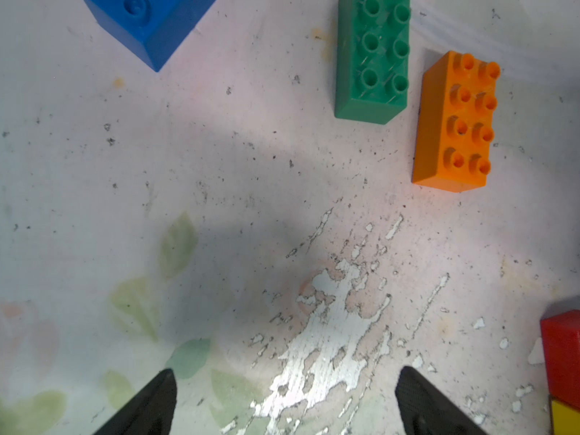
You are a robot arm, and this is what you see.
Query: In terms of distance from the camera, does the blue brick at (150, 26) exceed the orange brick at (454, 120)? Reply YES or NO.
Result: NO
Query: Range to the green brick at (372, 63) in millimeters?
Result: 127 millimeters
Query: Quick sanity check: pixel (462, 69) more than 300 millimeters out from the camera? Reply YES or NO.
Result: NO
